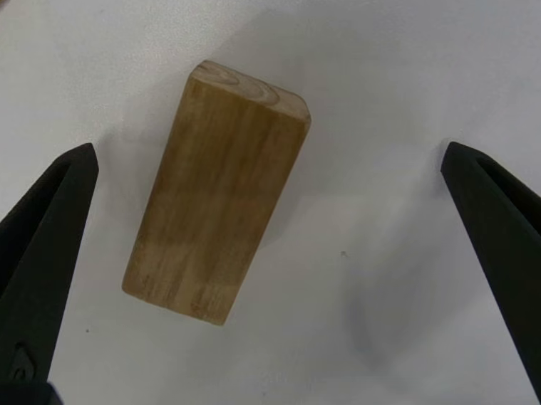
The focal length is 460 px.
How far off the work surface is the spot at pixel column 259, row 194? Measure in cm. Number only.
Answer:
3
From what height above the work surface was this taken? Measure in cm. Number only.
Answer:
13
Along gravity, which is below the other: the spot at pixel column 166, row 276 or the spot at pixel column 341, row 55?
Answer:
spot at pixel column 341, row 55
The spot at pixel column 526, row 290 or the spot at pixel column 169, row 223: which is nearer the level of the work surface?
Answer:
spot at pixel column 169, row 223
